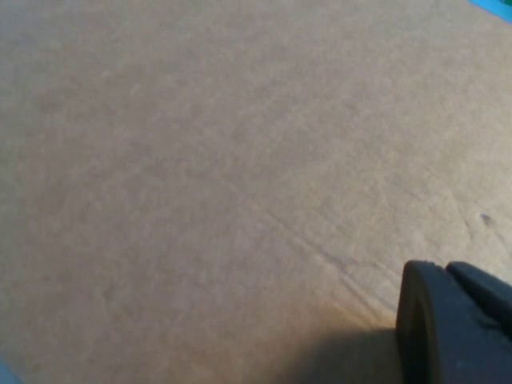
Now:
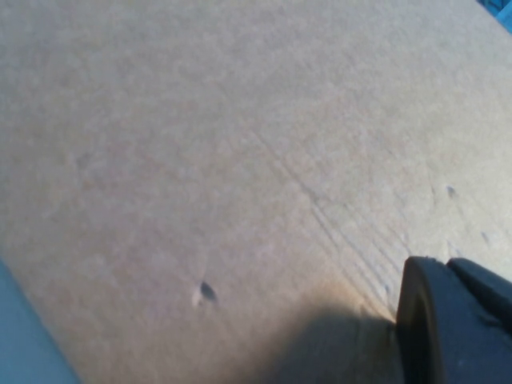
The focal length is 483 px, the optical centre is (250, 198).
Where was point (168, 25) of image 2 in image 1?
[168, 130]
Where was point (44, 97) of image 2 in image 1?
[65, 238]
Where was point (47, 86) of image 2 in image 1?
[66, 226]
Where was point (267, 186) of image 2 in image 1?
[291, 267]
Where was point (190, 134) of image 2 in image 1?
[205, 234]
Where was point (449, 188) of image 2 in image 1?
[483, 216]
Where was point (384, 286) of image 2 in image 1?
hidden
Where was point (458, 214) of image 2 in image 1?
[500, 242]
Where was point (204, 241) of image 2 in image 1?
[237, 343]
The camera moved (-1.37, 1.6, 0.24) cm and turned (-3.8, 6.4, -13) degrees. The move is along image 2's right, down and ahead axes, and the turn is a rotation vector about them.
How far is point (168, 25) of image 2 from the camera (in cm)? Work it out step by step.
Match in image 1: (168, 130)
Lens distortion: small
With the camera's turn undone = (168, 130) rotated by (3.8, -6.4, 13) degrees = (132, 72)
Disparity in y = 72 − 25 = 47 px
Pixels from centre = 72 − 198 = -126 px
Depth = (focal length × move down − pixels from centre × move ahead) ÷ disparity = (483 × 1.6 − (-126) × 0.24) ÷ 47 = (772.8 − (-30.24)) ÷ 47 = 803.04 ÷ 47 = 17.1 cm
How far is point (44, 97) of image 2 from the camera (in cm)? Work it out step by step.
Match in image 1: (65, 238)
Lens distortion: small
With the camera's turn undone = (65, 238) rotated by (3.8, -6.4, 13) degrees = (0, 156)
Disparity in y = 156 − 97 = 59 px
Pixels from centre = 156 − 198 = -42 px
Depth = (focal length × move down − pixels from centre × move ahead) ÷ disparity = (483 × 1.6 − (-42) × 0.24) ÷ 59 = (772.8 − (-10.08)) ÷ 59 = 782.88 ÷ 59 = 13.3 cm
